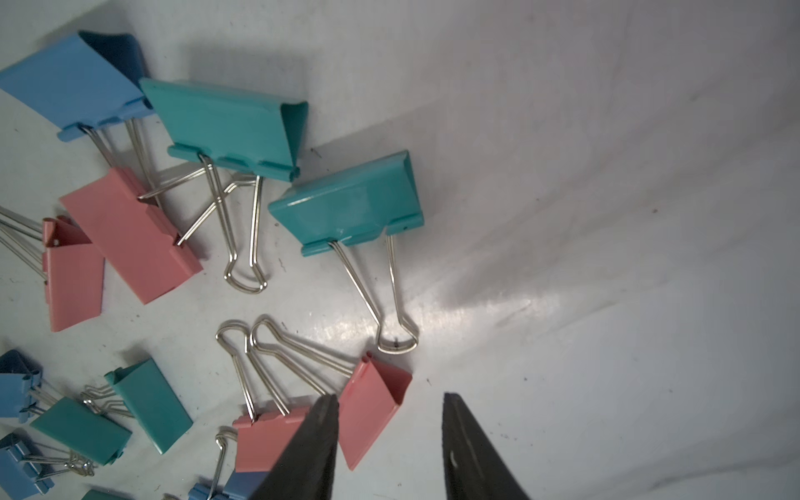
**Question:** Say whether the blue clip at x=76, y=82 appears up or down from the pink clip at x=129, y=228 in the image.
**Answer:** Up

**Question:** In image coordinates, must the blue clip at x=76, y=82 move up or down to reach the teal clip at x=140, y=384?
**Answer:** Down

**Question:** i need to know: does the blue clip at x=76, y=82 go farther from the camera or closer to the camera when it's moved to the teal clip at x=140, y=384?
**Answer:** Farther

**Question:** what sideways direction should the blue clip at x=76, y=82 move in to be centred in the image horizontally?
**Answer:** Right

